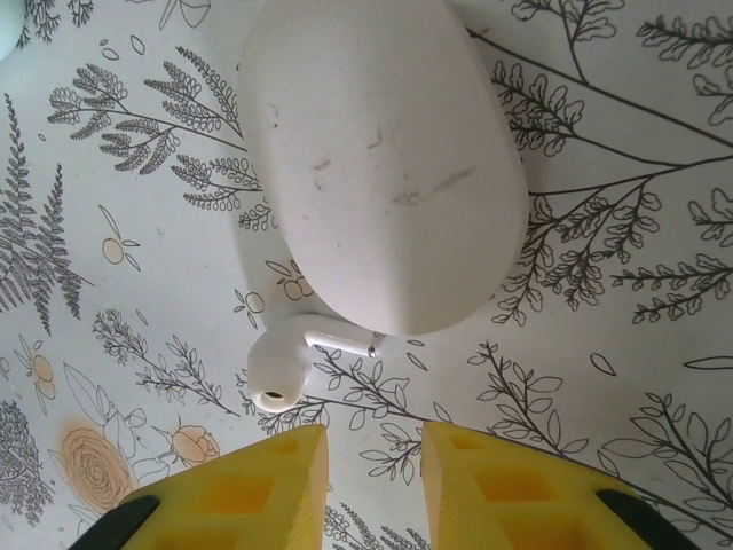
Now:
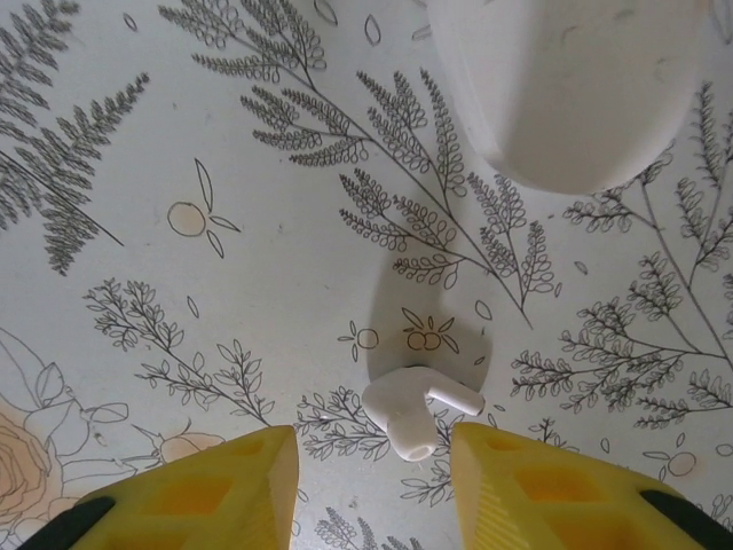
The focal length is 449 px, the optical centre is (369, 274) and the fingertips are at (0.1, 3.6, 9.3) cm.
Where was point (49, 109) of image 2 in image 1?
[36, 213]
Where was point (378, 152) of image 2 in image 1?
[183, 133]
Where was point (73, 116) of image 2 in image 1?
[45, 211]
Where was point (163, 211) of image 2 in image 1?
[100, 251]
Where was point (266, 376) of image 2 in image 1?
[204, 362]
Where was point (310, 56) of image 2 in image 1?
[117, 91]
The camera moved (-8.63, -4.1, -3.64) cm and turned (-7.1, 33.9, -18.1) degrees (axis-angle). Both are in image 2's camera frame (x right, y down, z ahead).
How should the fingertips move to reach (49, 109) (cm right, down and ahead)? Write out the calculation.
In image 1: (36, 213)
Lens distortion: small
Corrected for the turn = (36, 213) rotated by (7.1, -33.9, 18.1) degrees = (-822, -311)
Shift in x = -822 − 49 = -871 px
Pixels from centre = -822 − 369 = -1191 px
Depth = (focal length × move right − pixels from centre × move ahead) / shift = (449 × (-8.63) − (-1191) × (-3.64)) / (-871) = (-3874.87 − 4335.24) / (-871) = -8210.11 / (-871) = 9.4 cm
Right of the camera = (x − centre x) × depth / focal length = (49 − 369) × 9.4 / 449 = -6.7 cm
Down from the camera = (y − centre y) × depth / focal length = (109 − 274) × 9.4 / 449 = -3.5 cm
From the fingertips = (right, down, depth) − fingertips = (-6.7, -3.5, 9.4) − (0.1, 3.6, 9.3) = (-6.8, -7.1, 0.1) cm
Between the fingers? no
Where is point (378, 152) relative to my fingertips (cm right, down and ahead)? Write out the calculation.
In image 1: (183, 133)
Lens distortion: small
Corrected for the turn = (183, 133) rotated by (7.1, -33.9, 18.1) degrees = (-209, -194)
Shift in x = -209 − 378 = -587 px
Pixels from centre = -209 − 369 = -578 px
Depth = (focal length × move right − pixels from centre × move ahead) / shift = (449 × (-8.63) − (-578) × (-3.64)) / (-587) = (-3874.87 − 2103.92) / (-587) = -5978.79 / (-587) = 10.2 cm
Right of the camera = (x − centre x) × depth / focal length = (378 − 369) × 10.2 / 449 = 0.2 cm
Down from the camera = (y − centre y) × depth / focal length = (152 − 274) × 10.2 / 449 = -2.8 cm
From the fingertips = (right, down, depth) − fingertips = (0.2, -2.8, 10.2) − (0.1, 3.6, 9.3) = (0.1, -6.4, 0.9) cm
Between the fingers? no
